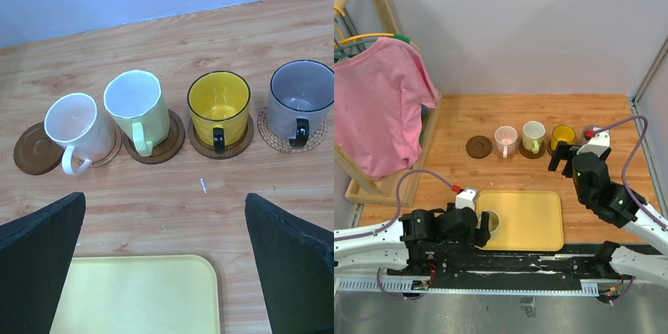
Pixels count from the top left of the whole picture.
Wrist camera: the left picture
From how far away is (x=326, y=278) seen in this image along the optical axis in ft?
0.229

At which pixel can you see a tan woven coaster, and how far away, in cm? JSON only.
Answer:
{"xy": [276, 139], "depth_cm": 42.8}

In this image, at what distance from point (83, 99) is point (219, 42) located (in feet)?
0.988

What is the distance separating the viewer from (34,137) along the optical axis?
0.531 m

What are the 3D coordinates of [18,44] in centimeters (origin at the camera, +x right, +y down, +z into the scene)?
(-36.8, -30.4, 67.3)

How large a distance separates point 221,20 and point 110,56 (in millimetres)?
251

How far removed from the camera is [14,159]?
517mm

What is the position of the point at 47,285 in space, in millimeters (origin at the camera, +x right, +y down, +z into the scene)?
(-48, 47, 108)

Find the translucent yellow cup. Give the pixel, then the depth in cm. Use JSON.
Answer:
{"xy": [218, 104], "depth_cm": 45.2}

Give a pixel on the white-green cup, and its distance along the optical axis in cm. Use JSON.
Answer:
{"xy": [134, 104], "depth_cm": 41.8}

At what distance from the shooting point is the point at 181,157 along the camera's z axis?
0.457m

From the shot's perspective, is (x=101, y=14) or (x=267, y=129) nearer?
(x=267, y=129)

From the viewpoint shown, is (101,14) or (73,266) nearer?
(73,266)

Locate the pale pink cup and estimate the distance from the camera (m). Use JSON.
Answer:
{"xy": [74, 128], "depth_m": 0.475}

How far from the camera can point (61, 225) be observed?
0.399 ft

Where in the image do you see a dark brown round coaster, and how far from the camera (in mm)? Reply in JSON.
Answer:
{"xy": [169, 143], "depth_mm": 461}

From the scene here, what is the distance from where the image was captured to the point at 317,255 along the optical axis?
7.4cm

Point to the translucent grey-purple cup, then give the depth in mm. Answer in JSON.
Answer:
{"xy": [303, 91], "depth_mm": 414}

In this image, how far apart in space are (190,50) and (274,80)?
0.234 meters

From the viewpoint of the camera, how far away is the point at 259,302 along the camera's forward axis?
348mm

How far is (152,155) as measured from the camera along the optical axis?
458 millimetres

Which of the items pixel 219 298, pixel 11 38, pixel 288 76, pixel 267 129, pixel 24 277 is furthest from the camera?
pixel 11 38

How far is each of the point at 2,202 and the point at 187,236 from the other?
0.343 metres
